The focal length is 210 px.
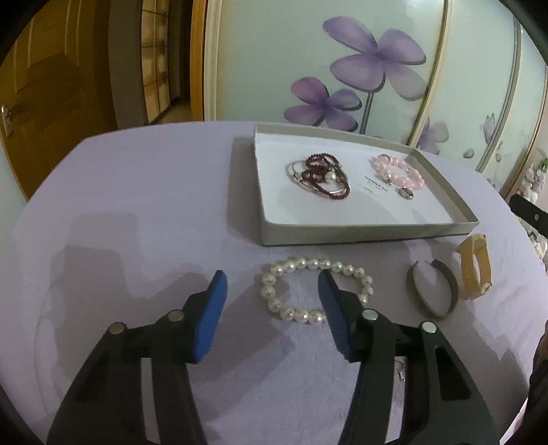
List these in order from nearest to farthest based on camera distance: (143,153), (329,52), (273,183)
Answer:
(273,183) < (143,153) < (329,52)

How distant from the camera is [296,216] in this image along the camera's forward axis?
0.19 m

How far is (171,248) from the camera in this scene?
15.1 centimetres

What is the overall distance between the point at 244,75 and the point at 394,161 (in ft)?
1.70

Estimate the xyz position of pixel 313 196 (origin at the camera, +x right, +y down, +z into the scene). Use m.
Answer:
(0.040, -0.027, 0.211)

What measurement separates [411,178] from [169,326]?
0.35 metres

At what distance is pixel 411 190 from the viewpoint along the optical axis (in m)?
0.24

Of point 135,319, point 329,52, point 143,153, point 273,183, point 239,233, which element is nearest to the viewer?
point 135,319

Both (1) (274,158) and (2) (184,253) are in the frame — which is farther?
(1) (274,158)

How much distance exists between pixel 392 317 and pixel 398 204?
14.7 centimetres

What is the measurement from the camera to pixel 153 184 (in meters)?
0.20

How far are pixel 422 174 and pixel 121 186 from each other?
44.2 cm

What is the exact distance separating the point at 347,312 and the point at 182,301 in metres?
0.10

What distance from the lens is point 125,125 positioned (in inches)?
59.66

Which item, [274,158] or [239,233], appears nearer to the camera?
[239,233]

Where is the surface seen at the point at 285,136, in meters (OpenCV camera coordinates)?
(0.017, -0.122, 0.284)

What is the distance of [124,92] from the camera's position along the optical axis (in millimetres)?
1320

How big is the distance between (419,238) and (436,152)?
1.00m

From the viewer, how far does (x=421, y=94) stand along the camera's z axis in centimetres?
56.7

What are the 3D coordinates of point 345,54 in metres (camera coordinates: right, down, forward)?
(0.228, -0.538, 0.486)

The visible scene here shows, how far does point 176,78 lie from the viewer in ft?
8.23

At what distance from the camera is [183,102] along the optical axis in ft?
9.54
